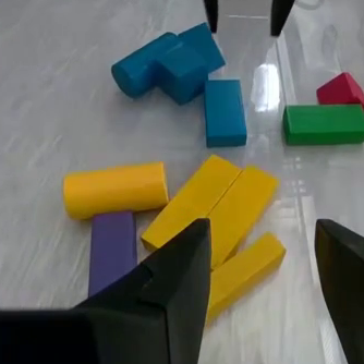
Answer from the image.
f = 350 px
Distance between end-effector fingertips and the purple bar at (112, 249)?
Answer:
Estimated at 125 mm.
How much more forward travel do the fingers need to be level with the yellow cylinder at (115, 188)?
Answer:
101 mm.
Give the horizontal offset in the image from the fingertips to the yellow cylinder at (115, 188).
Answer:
Roughly 79 mm left.
